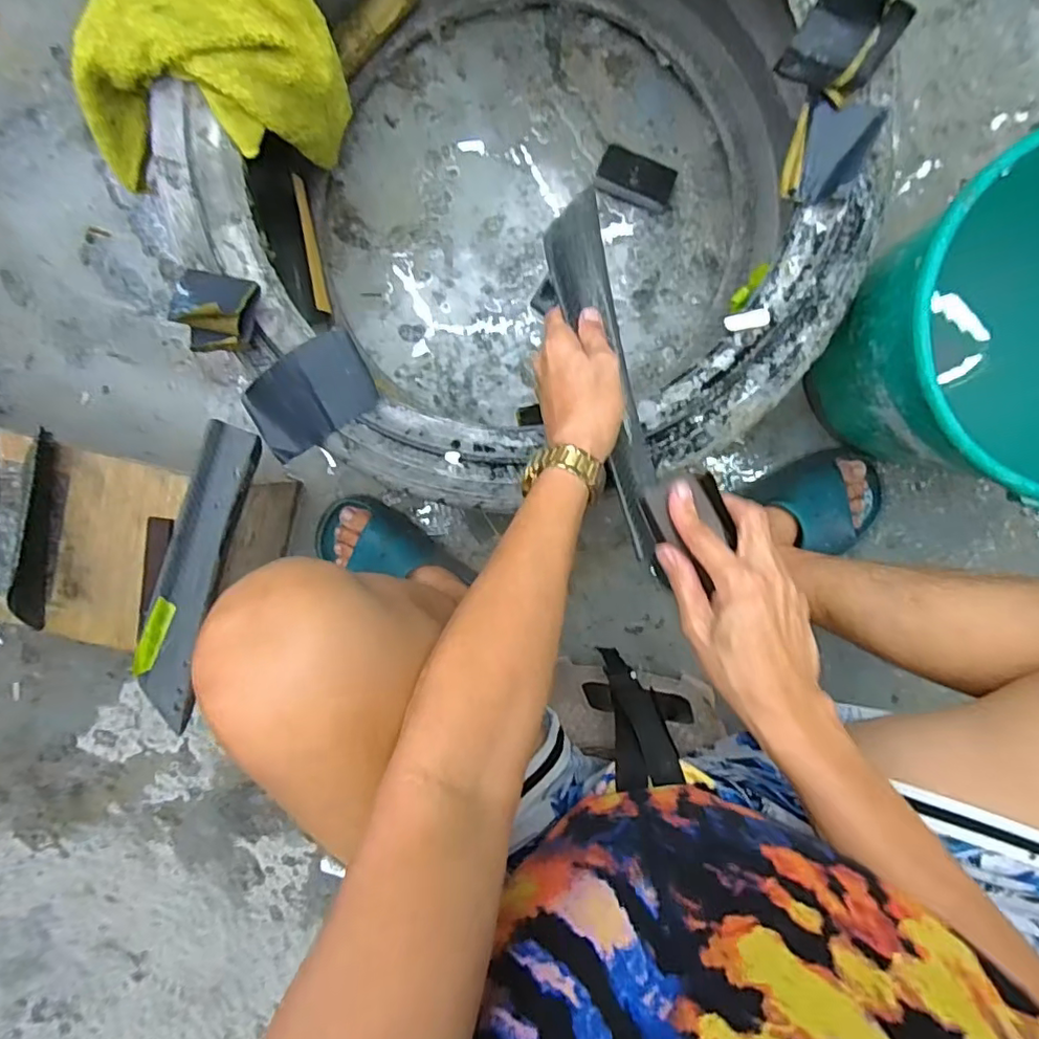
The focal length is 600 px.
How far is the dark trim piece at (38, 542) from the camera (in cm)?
55.0
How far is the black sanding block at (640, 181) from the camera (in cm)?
66.7
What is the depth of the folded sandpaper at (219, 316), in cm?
47.5
